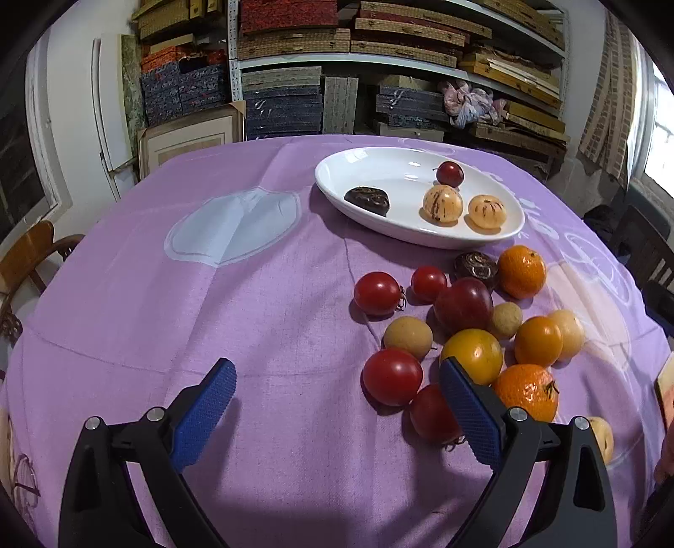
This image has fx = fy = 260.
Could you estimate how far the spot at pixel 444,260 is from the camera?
0.220m.

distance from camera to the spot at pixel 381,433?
0.120m.

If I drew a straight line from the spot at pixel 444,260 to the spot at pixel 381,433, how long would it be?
0.159m.

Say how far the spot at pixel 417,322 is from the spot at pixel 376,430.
0.066m.

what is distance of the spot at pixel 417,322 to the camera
0.147m.

